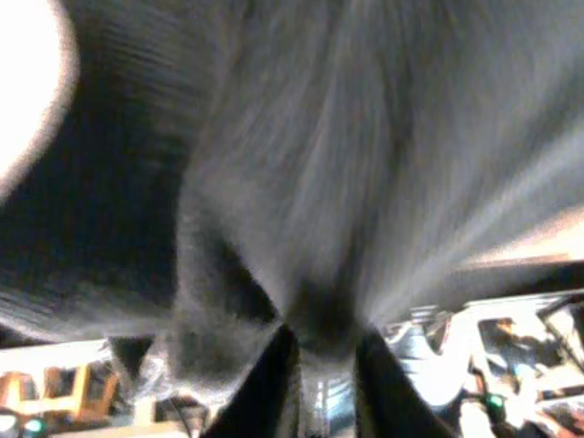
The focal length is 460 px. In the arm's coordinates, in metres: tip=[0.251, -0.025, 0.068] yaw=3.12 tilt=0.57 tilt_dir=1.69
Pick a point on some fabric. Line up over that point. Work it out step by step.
Fabric: pixel (366, 92)
Going straight down, the gripper lands at: (308, 73)
Gap right in the image ≈ 0.018 m
Gap up in the image ≈ -0.010 m
Image right, in the arm's axes = (cos(yaw), sin(yaw)) = (cos(3.12), sin(3.12)) = (-1.000, 0.022)
Image up, in the arm's axes = (-sin(yaw), cos(yaw)) = (-0.022, -1.000)
Move = gap right × image right + gap up × image up = 0.018 × (-1.000, 0.022) + (-0.010) × (-0.022, -1.000) = (-0.018, 0.010) m
Target = tip + move = (0.251, -0.025) + (-0.018, 0.010) = (0.233, -0.015) m
Distance to move = √((-0.018)² + 0.010²) = 0.021 m
Lined up before the move (within 0.02 m)? 0.021 ≥ 0.02, so no
